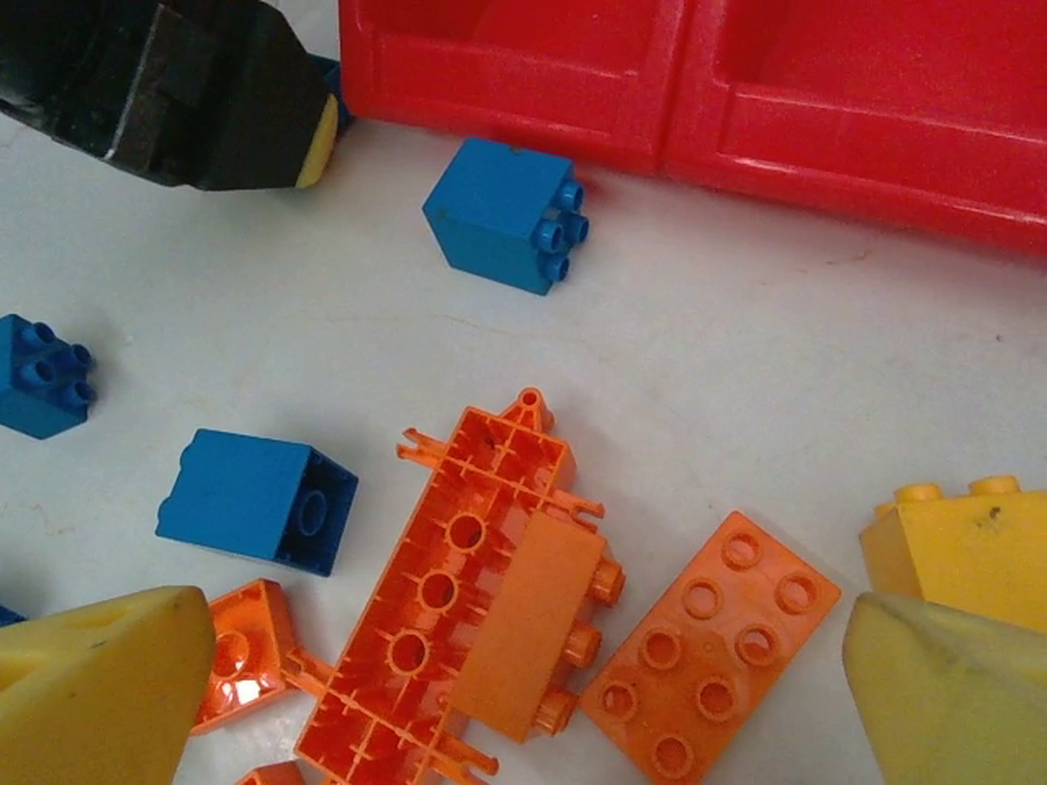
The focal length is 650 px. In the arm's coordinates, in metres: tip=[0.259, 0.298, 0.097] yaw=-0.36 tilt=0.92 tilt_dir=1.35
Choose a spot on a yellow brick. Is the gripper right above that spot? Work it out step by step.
Yellow brick: at (969, 555)
Going straight down, the gripper lands at: (571, 646)
Offset right in the image ≈ 0.084 m
Offset up in the image ≈ 0.016 m
Image right, in the arm's axes = (cos(yaw), sin(yaw)) = (cos(-0.36), sin(-0.36)) = (0.936, -0.352)
Image up, in the arm's axes = (-sin(yaw), cos(yaw)) = (0.352, 0.936)
Move = offset right × image right + offset up × image up = 0.084 × (0.936, -0.352) + 0.016 × (0.352, 0.936) = (0.084, -0.015) m
Target = tip + move = (0.259, 0.298) + (0.084, -0.015) = (0.343, 0.283) m
Length of the move = √(0.084² + (-0.015)²) = 0.085 m
Lined up (within 0.02 m)? 0.085 ≥ 0.02, so no
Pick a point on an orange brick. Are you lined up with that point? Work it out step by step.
Orange brick: at (704, 658)
Going straight down, the gripper lands at: (571, 646)
Offset right in the image ≈ 0.029 m
Offset up in the image ≈ -0.002 m
Image right, in the arm's axes = (cos(yaw), sin(yaw)) = (cos(-0.36), sin(-0.36)) = (0.936, -0.352)
Image up, in the arm's axes = (-sin(yaw), cos(yaw)) = (0.352, 0.936)
Move = offset right × image right + offset up × image up = 0.029 × (0.936, -0.352) + (-0.002) × (0.352, 0.936) = (0.026, -0.012) m
Target = tip + move = (0.259, 0.298) + (0.026, -0.012) = (0.285, 0.286) m
Length of the move = √(0.026² + (-0.012)²) = 0.029 m
Lined up (within 0.02 m)? 0.029 ≥ 0.02, so no
